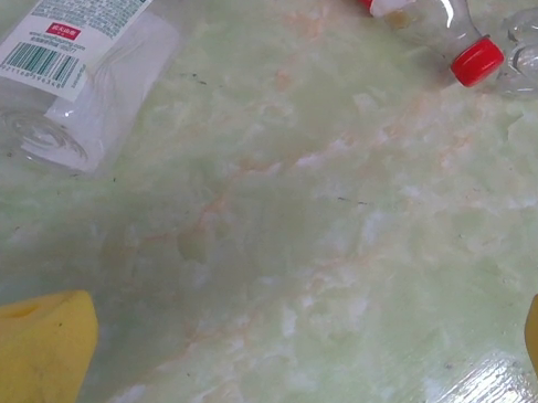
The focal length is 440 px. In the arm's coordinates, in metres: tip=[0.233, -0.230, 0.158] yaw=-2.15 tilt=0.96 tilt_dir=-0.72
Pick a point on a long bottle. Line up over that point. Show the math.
Long bottle: at (57, 92)
Going straight down, the gripper lands at: (254, 324)
Gap right in the picture ≈ -0.088 m
Gap up in the picture ≈ 0.078 m
Picture right, in the arm's axes = (cos(yaw), sin(yaw)) = (cos(-2.15), sin(-2.15)) = (-0.547, -0.837)
Picture up, in the arm's axes = (-sin(yaw), cos(yaw)) = (0.837, -0.547)
Move = gap right · picture right + gap up · picture up = -0.088 · (-0.547, -0.837) + 0.078 · (0.837, -0.547) = (0.113, 0.031) m
New position = tip + move = (0.233, -0.230) + (0.113, 0.031) = (0.346, -0.199) m
Length of the move = √(0.113² + 0.031²) = 0.117 m
Lined up already (within 0.02 m)? 0.117 ≥ 0.02, so no
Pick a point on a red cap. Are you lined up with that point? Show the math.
Red cap: at (483, 57)
Going straight down, the gripper lands at: (254, 324)
Gap right in the picture ≈ 0.126 m
Gap up in the picture ≈ 0.153 m
Picture right, in the arm's axes = (cos(yaw), sin(yaw)) = (cos(-2.15), sin(-2.15)) = (-0.547, -0.837)
Picture up, in the arm's axes = (-sin(yaw), cos(yaw)) = (0.837, -0.547)
Move = gap right · picture right + gap up · picture up = 0.126 · (-0.547, -0.837) + 0.153 · (0.837, -0.547) = (0.059, -0.189) m
New position = tip + move = (0.233, -0.230) + (0.059, -0.189) = (0.292, -0.419) m
Length of the move = √(0.059² + (-0.189)²) = 0.198 m
Lined up (within 0.02 m)? 0.198 ≥ 0.02, so no
